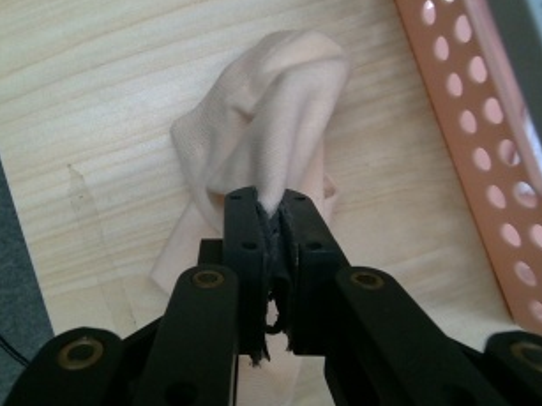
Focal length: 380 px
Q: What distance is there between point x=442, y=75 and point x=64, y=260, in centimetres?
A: 17.7cm
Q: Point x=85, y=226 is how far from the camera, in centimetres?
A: 16.5cm
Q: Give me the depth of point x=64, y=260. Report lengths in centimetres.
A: 16.3cm
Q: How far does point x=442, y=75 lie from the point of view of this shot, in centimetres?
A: 15.8cm
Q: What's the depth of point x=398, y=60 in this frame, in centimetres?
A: 17.7cm
